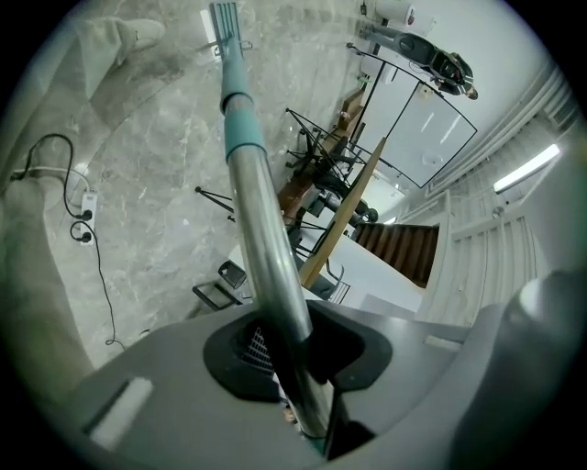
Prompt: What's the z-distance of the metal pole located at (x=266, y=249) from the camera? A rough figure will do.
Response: Approximately 8 centimetres.

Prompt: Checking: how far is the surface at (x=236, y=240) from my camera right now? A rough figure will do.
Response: Approximately 141 centimetres.

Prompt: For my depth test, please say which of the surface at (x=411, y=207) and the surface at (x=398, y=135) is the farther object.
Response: The surface at (x=411, y=207).

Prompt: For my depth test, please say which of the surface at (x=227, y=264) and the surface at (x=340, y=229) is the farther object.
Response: The surface at (x=227, y=264).

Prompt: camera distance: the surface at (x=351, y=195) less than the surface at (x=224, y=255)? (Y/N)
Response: Y.

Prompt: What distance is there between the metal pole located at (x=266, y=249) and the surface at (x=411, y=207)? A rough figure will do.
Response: Approximately 476 centimetres.

